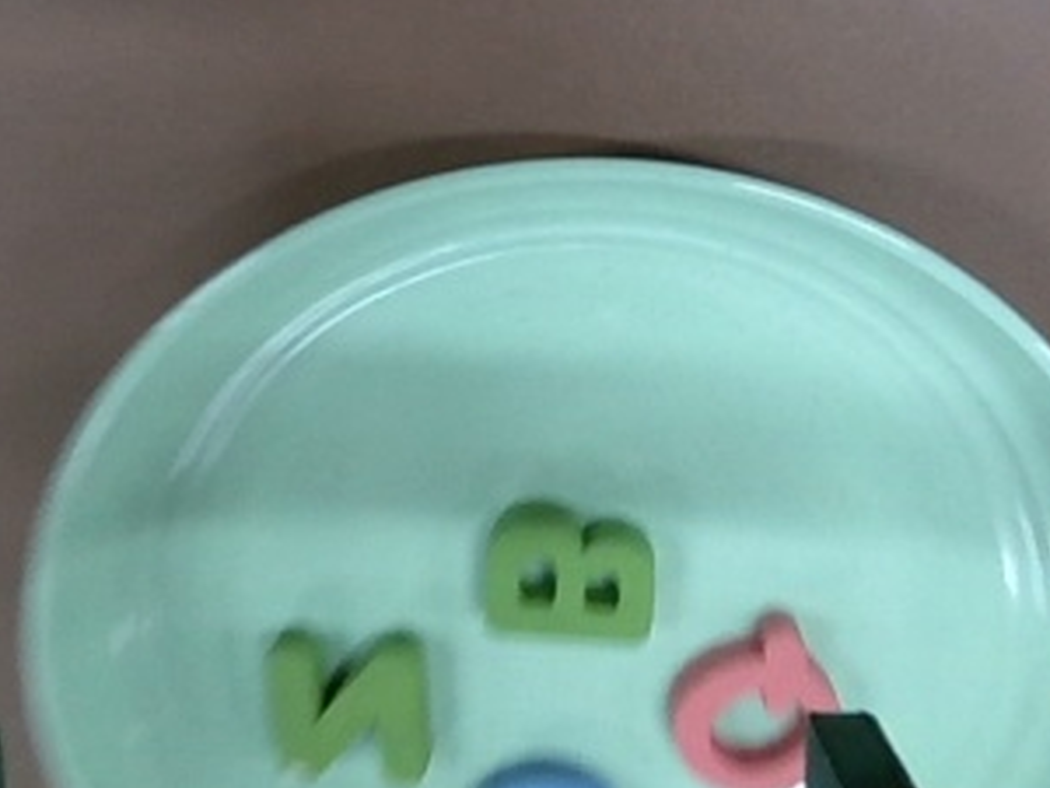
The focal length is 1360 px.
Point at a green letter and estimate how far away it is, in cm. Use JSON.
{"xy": [327, 709], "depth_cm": 26.3}
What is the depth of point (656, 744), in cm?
26.5
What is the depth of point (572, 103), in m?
0.228
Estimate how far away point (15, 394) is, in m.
0.253
